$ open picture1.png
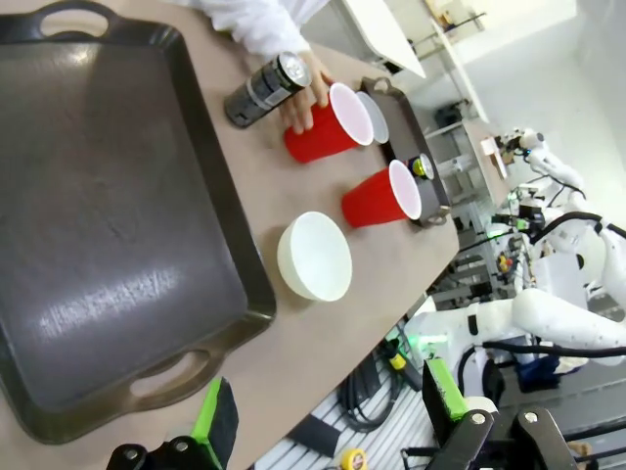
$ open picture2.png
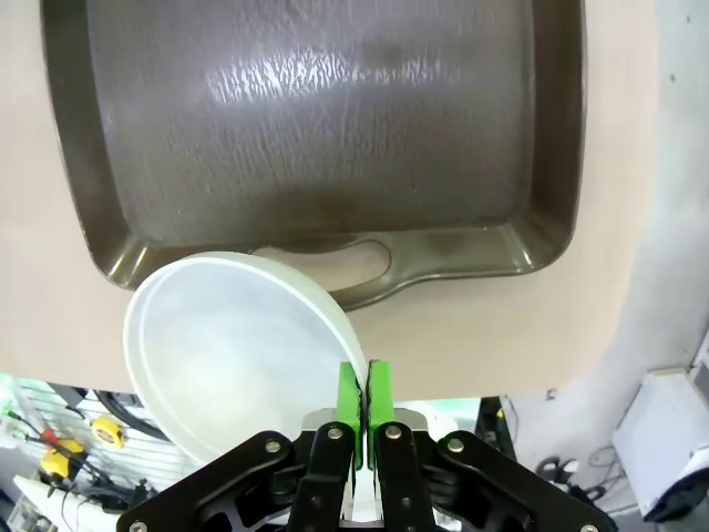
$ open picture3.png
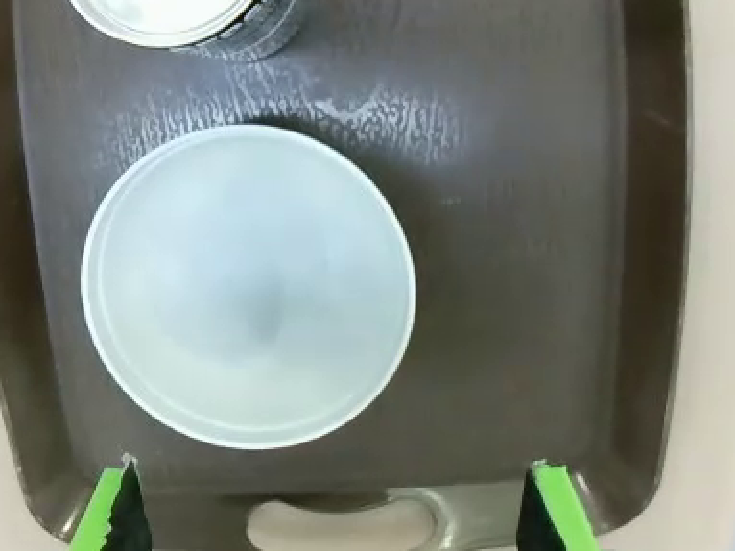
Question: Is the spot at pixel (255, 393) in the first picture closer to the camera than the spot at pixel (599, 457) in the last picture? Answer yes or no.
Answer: no

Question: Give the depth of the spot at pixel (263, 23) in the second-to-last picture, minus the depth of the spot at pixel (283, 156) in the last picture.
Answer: -2.4 inches

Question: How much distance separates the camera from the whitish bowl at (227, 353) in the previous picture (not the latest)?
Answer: 6.6 inches

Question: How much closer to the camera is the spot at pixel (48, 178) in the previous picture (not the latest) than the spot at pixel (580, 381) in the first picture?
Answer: 83.0 inches

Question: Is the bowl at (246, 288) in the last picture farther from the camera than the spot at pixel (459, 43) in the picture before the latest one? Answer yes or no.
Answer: yes

